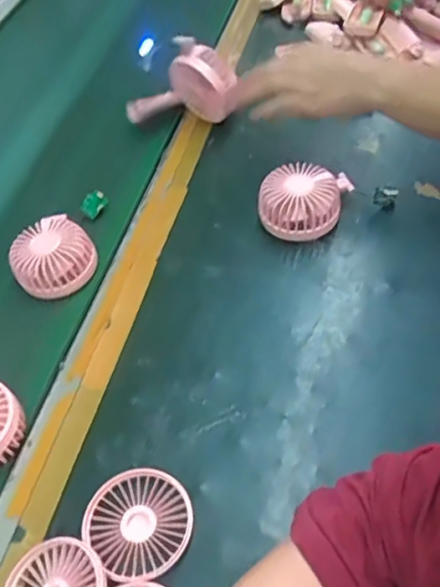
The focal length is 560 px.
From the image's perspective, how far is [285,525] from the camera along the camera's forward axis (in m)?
0.449

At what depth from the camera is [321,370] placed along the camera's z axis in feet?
1.732

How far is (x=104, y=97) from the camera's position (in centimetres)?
75.3

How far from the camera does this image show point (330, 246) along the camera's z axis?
601mm

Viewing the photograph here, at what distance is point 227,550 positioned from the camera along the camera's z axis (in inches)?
17.60

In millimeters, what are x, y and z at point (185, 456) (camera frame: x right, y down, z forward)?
(-30, 147, 497)

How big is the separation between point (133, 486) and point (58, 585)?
0.093 meters

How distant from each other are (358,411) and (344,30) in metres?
0.559

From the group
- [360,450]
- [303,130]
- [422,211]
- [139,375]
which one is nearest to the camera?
[360,450]

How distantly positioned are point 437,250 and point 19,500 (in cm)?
47.1

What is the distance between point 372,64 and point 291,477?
403mm

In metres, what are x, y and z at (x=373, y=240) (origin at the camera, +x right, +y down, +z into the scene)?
(0.166, -0.056, 0.604)

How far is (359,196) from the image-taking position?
2.081ft

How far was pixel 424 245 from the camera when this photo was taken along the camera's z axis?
593 mm

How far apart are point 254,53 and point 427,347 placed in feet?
1.912

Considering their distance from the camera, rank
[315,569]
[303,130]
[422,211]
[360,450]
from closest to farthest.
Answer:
1. [315,569]
2. [360,450]
3. [422,211]
4. [303,130]

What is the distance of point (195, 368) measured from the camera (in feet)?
1.805

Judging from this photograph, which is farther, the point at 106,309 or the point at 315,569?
the point at 106,309

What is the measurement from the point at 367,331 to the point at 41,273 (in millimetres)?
348

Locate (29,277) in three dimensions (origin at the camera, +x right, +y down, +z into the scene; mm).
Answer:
(-202, -15, 624)

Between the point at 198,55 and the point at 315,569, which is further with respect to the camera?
the point at 198,55

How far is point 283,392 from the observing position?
1.718 feet
